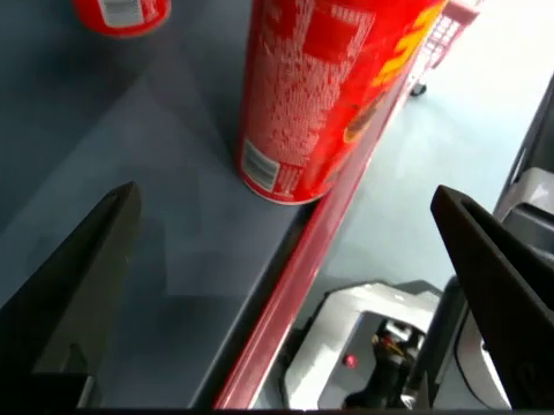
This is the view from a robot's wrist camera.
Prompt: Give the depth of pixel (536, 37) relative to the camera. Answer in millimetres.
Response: 1701 mm

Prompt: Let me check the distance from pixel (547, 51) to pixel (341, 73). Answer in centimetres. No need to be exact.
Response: 200 cm

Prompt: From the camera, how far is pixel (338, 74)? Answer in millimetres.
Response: 135 mm

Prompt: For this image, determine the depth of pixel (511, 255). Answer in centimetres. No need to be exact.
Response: 10 cm

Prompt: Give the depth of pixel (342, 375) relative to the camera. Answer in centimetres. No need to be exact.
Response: 85 cm

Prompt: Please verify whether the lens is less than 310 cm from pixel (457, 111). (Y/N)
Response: Y

